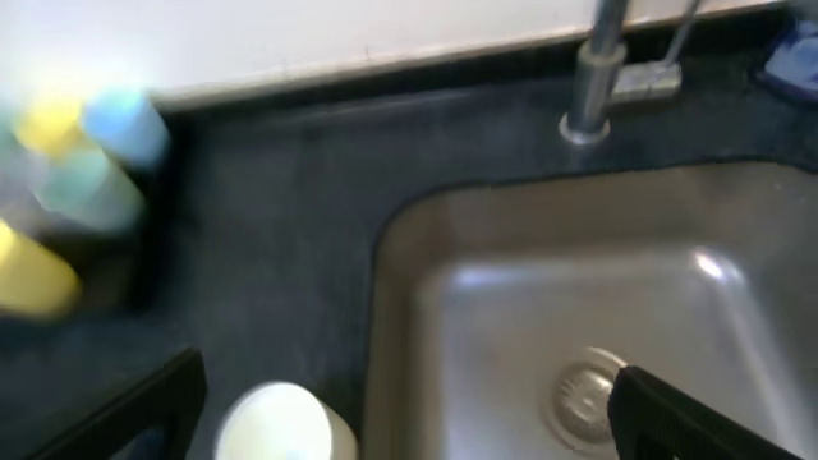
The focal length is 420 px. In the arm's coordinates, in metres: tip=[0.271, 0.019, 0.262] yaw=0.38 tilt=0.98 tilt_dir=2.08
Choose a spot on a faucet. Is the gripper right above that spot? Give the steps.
Faucet: at (600, 69)
Going straight down, the gripper lands at: (472, 430)
Offset right in the image ~ 0.126 m
Offset up in the image ~ 0.270 m
Image right, in the arm's axes = (cos(yaw), sin(yaw)) = (cos(0.38), sin(0.38)) = (0.929, 0.371)
Image up, in the arm's axes = (-sin(yaw), cos(yaw)) = (-0.371, 0.929)
Move = offset right * image right + offset up * image up = 0.126 * (0.929, 0.371) + 0.270 * (-0.371, 0.929) = (0.017, 0.298) m
Target = tip + move = (0.271, 0.019) + (0.017, 0.298) = (0.288, 0.317) m
Length of the move = sqrt(0.017**2 + 0.298**2) = 0.298 m
Lined up (within 0.02 m)? 0.298 >= 0.02, so no
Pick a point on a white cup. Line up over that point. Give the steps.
White cup: at (284, 422)
Going straight down, the gripper lands at: (472, 430)
Offset right in the image ~ -0.113 m
Offset up in the image ~ -0.005 m
Image right, in the arm's axes = (cos(yaw), sin(yaw)) = (cos(0.38), sin(0.38)) = (0.929, 0.371)
Image up, in the arm's axes = (-sin(yaw), cos(yaw)) = (-0.371, 0.929)
Move = offset right * image right + offset up * image up = -0.113 * (0.929, 0.371) + (-0.005) * (-0.371, 0.929) = (-0.103, -0.047) m
Target = tip + move = (0.271, 0.019) + (-0.103, -0.047) = (0.168, -0.028) m
Length of the move = sqrt((-0.103)**2 + (-0.047)**2) = 0.113 m
Lined up to begin with (within 0.02 m)? 0.113 >= 0.02, so no
